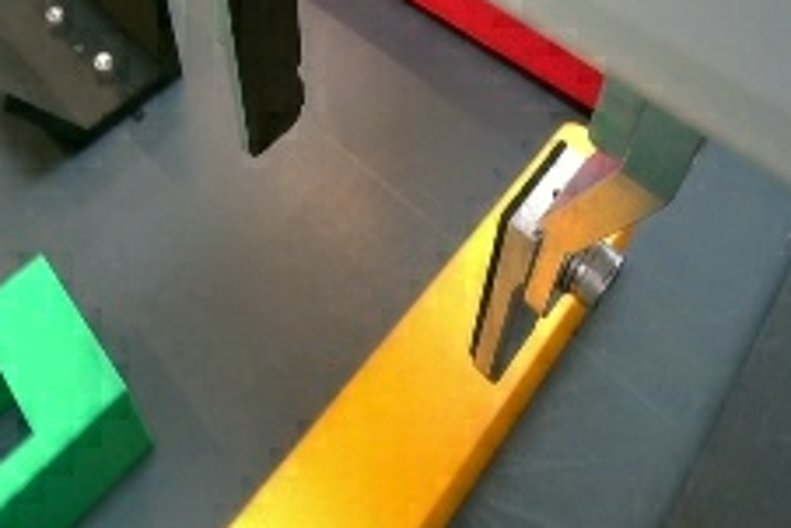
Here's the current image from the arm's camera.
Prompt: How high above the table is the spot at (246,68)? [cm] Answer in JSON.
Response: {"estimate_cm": 9.5}

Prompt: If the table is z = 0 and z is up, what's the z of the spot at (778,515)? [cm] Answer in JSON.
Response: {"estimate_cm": 3.1}

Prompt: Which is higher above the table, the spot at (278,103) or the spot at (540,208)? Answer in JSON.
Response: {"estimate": "spot at (540,208)"}

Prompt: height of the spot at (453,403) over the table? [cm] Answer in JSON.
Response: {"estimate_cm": 3.7}

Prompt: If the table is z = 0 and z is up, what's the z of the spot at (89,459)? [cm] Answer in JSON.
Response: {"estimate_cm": 1.8}

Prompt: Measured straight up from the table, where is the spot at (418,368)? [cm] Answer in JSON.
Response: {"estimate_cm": 3.7}

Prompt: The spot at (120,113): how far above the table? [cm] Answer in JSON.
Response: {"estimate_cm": 0.0}

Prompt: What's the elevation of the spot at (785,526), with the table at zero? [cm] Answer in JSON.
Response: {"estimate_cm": 3.2}

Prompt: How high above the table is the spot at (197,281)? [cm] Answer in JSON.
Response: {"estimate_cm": 0.0}

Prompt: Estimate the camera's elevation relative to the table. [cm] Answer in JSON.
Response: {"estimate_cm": 17.8}

